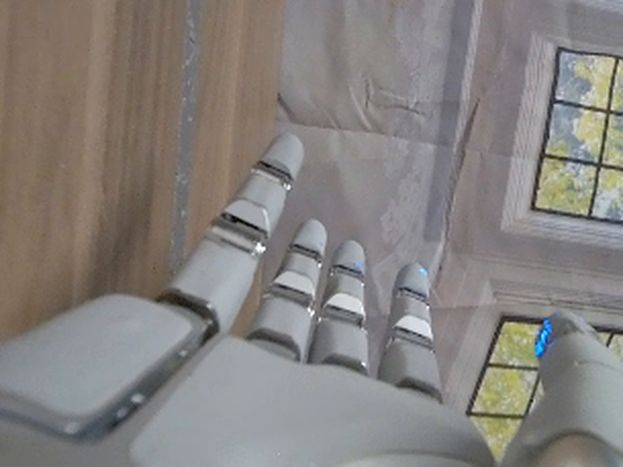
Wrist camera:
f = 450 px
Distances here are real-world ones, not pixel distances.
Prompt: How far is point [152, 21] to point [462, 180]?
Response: Best guess: 362 millimetres.

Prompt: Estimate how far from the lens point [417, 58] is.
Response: Roughly 481 millimetres from the viewpoint.

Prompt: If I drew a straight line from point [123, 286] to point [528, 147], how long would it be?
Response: Straight line: 430 millimetres.

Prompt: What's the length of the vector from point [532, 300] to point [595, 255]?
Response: Estimated: 87 millimetres.

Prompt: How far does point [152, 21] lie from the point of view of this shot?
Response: Roughly 198 millimetres.

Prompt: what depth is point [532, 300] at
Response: The camera is 481 millimetres from point [532, 300].

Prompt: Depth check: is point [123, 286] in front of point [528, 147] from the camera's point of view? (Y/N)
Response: Y

